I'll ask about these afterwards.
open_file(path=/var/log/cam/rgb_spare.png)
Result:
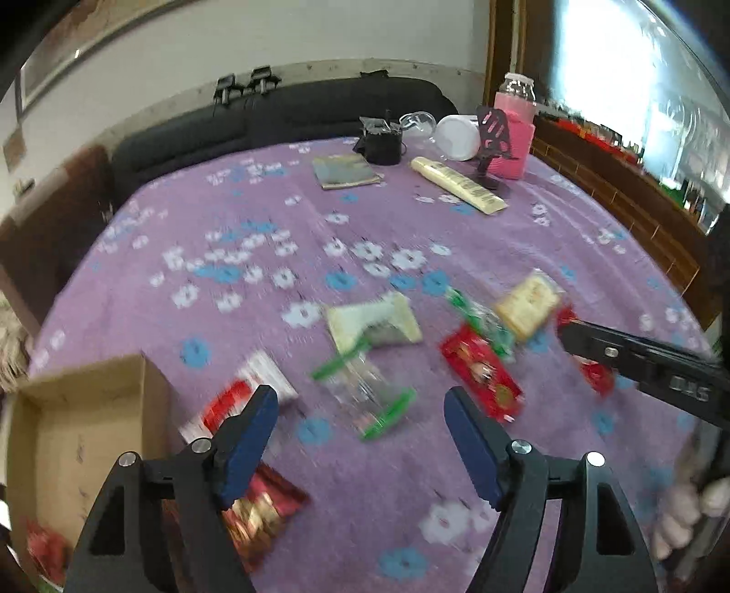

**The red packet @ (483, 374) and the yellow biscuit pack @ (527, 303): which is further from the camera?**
yellow biscuit pack

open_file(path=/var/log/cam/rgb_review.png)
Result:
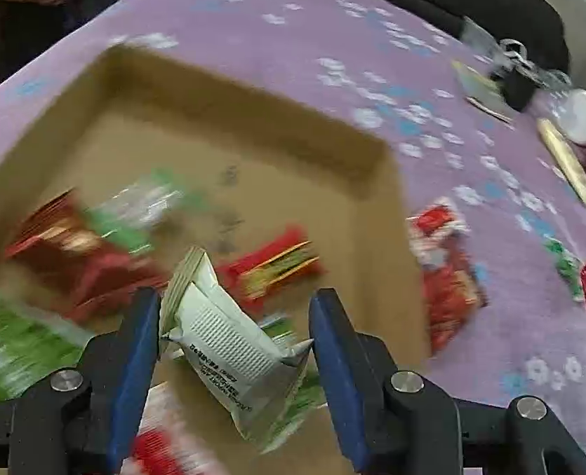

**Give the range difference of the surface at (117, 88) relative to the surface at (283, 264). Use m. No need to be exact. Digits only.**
0.05

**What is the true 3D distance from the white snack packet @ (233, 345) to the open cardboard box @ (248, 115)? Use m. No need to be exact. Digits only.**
0.19

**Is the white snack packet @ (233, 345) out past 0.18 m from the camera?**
No.

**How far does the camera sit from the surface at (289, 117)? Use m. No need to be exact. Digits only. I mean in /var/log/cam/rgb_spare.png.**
1.00

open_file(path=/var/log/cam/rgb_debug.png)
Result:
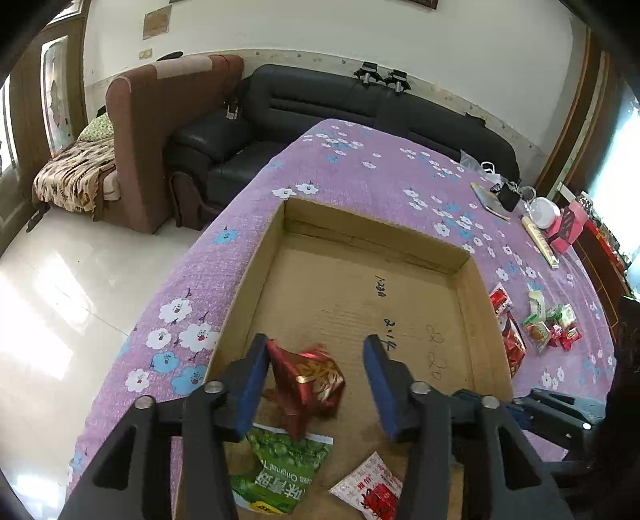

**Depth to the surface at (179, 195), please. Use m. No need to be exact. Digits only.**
1.10

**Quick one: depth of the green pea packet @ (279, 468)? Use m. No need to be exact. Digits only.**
0.09

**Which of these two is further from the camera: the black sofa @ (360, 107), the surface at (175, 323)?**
black sofa @ (360, 107)

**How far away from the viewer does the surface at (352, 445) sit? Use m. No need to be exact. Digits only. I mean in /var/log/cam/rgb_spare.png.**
0.14

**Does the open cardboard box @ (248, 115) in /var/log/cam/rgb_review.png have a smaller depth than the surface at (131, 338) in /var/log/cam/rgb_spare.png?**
No.

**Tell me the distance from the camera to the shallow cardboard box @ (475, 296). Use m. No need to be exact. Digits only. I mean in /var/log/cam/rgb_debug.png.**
0.20

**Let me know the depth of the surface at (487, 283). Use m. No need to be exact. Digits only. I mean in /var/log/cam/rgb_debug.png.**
0.26

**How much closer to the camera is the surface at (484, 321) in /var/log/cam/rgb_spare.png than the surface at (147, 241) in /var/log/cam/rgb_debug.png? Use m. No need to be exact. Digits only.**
0.94

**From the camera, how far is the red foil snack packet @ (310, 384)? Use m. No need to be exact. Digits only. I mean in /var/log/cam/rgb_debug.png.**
0.10

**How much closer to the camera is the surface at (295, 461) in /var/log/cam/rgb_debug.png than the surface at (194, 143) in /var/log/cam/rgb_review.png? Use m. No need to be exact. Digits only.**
0.17

